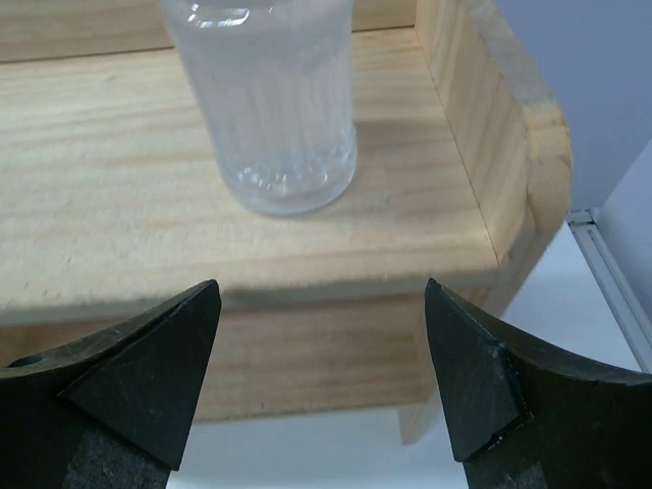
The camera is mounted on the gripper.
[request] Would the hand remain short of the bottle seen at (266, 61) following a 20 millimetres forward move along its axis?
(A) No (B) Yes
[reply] B
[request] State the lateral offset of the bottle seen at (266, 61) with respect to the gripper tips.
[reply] Left 15 millimetres.
